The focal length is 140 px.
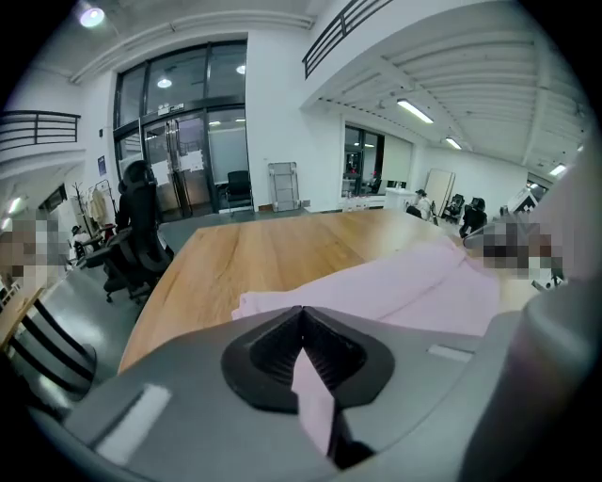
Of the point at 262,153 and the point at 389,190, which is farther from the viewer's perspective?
the point at 389,190

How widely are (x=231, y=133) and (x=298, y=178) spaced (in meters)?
1.91

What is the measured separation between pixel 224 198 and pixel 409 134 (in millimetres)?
6331

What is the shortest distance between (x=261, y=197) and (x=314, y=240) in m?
3.09

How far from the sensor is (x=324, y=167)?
3.36 metres

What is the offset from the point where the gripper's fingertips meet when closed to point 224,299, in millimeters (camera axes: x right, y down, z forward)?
(-134, 51, 104)

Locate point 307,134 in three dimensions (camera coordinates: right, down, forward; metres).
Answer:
(0.189, -2.424, 2.869)

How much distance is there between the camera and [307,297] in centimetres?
20.2

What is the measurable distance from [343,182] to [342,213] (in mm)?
3989

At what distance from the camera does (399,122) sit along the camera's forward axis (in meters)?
3.10

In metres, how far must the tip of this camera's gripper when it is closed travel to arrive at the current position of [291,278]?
0.16

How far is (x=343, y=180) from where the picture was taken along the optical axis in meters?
4.05

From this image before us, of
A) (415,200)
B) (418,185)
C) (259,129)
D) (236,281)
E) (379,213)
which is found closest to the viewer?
(236,281)

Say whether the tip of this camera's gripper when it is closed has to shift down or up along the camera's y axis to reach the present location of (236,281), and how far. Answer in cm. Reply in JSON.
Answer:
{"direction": "down", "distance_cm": 3.0}

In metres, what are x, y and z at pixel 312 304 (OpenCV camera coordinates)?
(0.020, 0.096, 0.194)

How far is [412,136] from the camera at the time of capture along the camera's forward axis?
3.61 meters

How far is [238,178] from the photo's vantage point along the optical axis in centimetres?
297.2

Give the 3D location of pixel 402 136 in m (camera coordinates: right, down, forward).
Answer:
(3.477, -3.425, 3.554)

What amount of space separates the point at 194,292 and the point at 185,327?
0.07 m

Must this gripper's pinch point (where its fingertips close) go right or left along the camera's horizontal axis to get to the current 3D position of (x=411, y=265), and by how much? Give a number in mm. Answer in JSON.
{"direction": "right", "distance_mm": 243}

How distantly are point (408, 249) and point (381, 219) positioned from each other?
0.25 m

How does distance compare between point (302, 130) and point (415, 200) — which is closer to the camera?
point (302, 130)

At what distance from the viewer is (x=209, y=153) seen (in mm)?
2633

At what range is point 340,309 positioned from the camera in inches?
7.41

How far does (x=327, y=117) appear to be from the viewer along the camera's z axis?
278.5 centimetres

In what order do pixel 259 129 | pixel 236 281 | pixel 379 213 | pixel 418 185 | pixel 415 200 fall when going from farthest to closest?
1. pixel 418 185
2. pixel 415 200
3. pixel 259 129
4. pixel 379 213
5. pixel 236 281

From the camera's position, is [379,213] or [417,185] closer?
[379,213]
